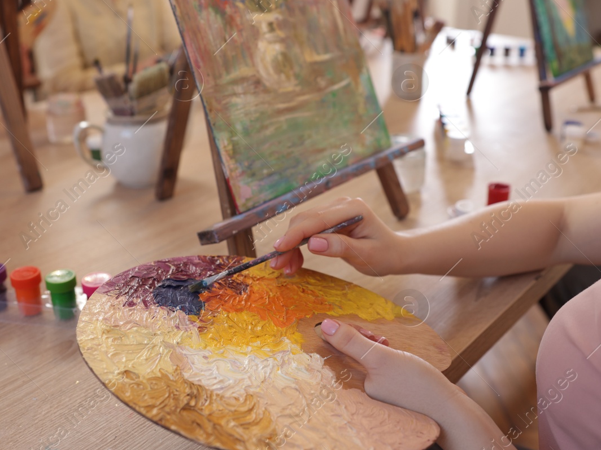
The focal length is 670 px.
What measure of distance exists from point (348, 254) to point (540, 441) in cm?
31

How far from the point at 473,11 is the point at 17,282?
3.68m

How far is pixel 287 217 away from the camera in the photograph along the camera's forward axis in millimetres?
1258

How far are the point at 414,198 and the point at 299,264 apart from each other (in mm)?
548

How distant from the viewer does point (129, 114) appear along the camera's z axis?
52.5 inches

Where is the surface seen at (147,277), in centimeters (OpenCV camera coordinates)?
(-18, 6, 81)

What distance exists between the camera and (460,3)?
4.23 meters

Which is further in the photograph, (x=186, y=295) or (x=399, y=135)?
(x=399, y=135)

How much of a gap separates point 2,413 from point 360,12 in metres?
2.78

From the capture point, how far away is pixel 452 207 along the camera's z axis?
1.25 m

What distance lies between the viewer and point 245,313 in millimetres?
781

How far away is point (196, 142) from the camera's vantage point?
1.63 metres

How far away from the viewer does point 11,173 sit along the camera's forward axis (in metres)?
1.43

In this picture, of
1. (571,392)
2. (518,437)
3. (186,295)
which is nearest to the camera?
(571,392)

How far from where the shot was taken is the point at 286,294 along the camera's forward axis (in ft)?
2.70

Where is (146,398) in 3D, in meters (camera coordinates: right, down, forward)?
(-0.14, 0.16, 0.62)

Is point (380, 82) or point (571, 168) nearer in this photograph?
point (571, 168)

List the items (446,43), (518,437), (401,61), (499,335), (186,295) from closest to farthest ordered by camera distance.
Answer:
(186,295) → (499,335) → (518,437) → (401,61) → (446,43)

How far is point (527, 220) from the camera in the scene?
0.97 metres

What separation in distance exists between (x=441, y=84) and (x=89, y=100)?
1.07m

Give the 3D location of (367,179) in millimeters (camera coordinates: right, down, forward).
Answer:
(146, -100, 1447)

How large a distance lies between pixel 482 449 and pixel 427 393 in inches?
2.9

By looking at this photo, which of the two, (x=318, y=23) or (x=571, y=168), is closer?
(x=318, y=23)
